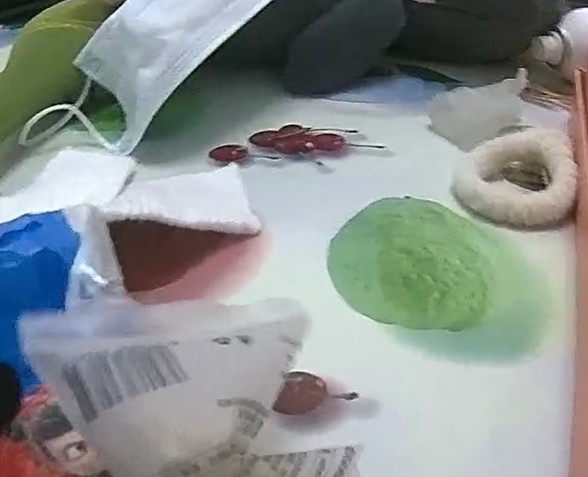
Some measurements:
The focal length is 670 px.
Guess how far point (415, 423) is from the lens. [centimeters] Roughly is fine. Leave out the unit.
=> 20
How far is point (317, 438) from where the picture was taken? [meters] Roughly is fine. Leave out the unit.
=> 0.19
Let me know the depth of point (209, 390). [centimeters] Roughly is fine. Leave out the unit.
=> 13
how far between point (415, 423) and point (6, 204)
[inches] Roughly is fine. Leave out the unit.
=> 9
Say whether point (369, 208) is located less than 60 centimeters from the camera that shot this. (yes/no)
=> Yes.
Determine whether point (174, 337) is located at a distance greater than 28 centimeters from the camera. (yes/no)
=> No.
